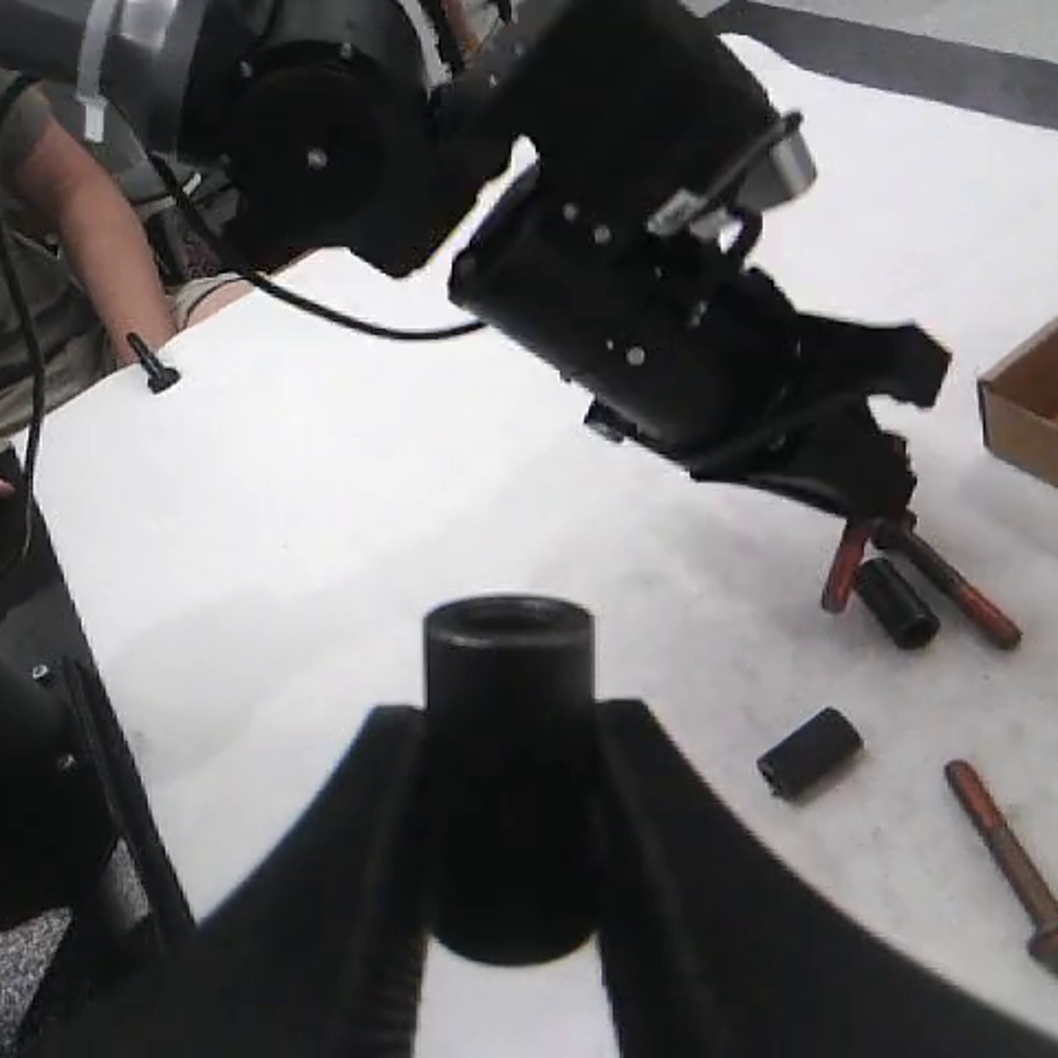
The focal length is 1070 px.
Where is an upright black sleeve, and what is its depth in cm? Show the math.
Position in the image: (505, 664)
Opposite edges: (508, 596), (508, 966)
Span in the image = 966 - 596 = 370 px
True span: about 3.8 cm
Distance from the camera = focal length * true span / span in the image = 1070 * 3.8 / 370 = 11.0 cm
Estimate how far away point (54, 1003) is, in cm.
42.7
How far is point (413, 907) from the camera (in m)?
0.10
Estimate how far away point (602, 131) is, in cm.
30.5
